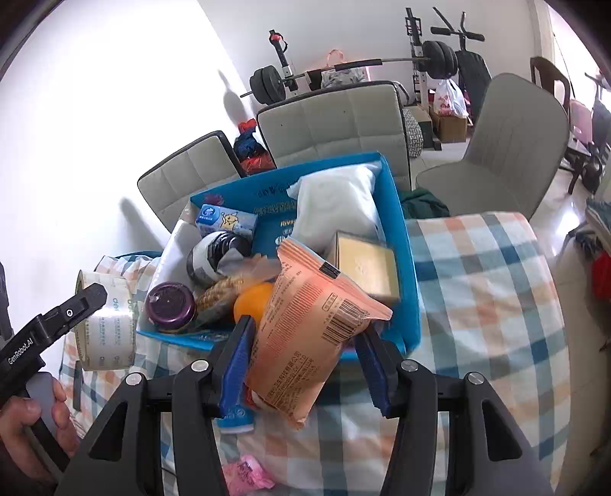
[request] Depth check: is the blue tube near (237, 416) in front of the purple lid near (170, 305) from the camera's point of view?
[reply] Yes
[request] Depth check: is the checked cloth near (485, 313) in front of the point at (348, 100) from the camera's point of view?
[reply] Yes
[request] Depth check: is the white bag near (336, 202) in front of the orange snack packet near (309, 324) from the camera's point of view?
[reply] No
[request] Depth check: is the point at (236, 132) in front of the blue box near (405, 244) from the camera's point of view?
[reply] No
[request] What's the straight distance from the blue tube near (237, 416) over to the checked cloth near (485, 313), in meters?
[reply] roughly 0.327m
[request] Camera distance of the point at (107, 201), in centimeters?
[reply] Its depth is about 64.1cm.
